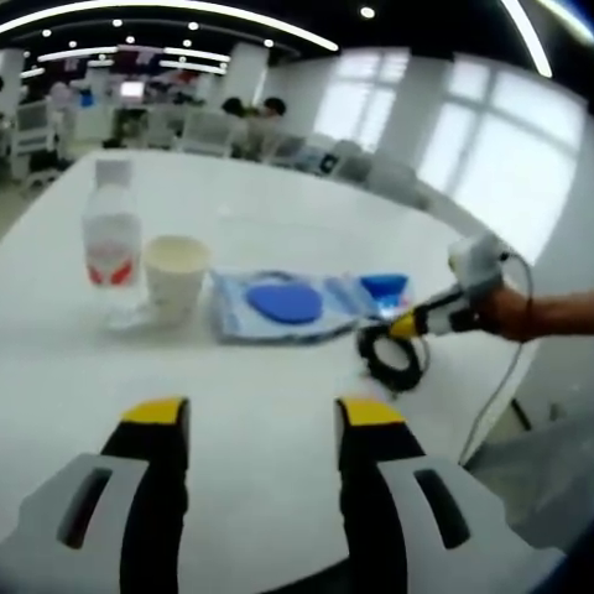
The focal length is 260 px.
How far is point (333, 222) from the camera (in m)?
0.695
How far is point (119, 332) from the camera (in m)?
0.249
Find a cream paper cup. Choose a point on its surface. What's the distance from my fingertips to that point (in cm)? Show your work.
Where the fingertips would meet: pixel (256, 393), depth ≈ 12.4 cm
Cream paper cup: pixel (173, 259), depth ≈ 24.6 cm
Forward = object depth - fingertip depth = 24.6 - 12.4 = 12.2 cm
Right of the fingertips ≈ -8.3 cm
Down from the fingertips ≈ -8.3 cm
Straight-line distance = sqrt(forward^2 + right^2 + down^2) = sqrt(12.2^2 + (-8.3)^2 + (-8.3)^2) = 16.9 cm
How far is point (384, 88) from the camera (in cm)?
241.2
